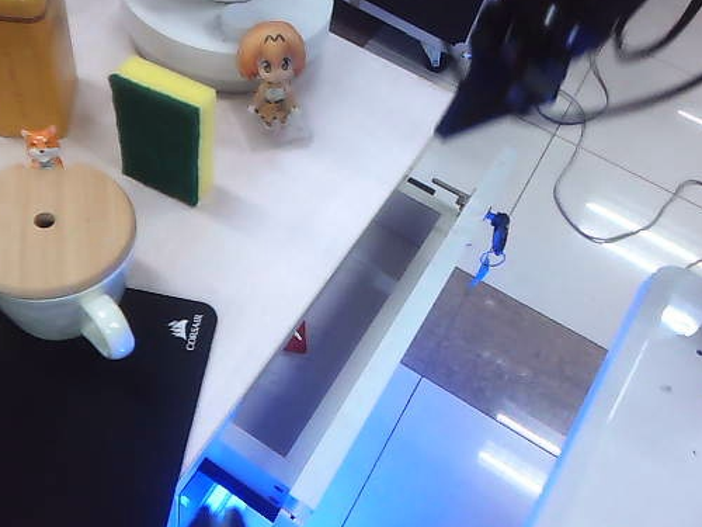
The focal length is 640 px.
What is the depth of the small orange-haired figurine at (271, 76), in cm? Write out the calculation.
True size ≈ 8.7 cm
Endpoints: (271, 21), (271, 127)
Apparent size = 127 - 21 = 106 px
Distance = focal length × true size / apparent size = 640 × 8.7 / 106 = 52.5 cm
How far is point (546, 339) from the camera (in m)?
1.354
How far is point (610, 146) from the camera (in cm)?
173.4
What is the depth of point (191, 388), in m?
0.429
